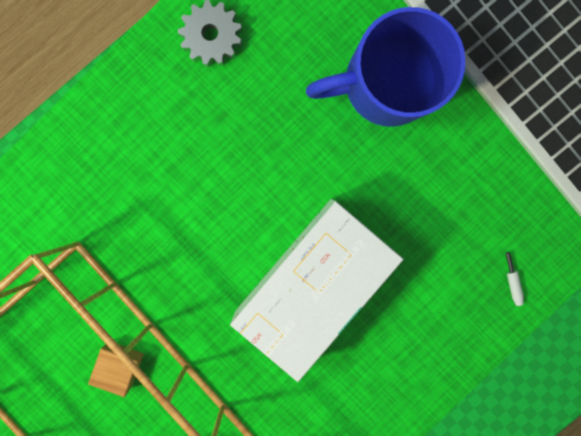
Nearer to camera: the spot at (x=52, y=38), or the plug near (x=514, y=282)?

The plug near (x=514, y=282).

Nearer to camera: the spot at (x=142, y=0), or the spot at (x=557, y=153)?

The spot at (x=557, y=153).

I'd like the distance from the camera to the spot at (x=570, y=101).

68.2 cm.

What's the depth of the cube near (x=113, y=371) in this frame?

67.8 cm.

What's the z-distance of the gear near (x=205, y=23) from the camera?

67.5 cm.

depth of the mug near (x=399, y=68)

69.4 cm.

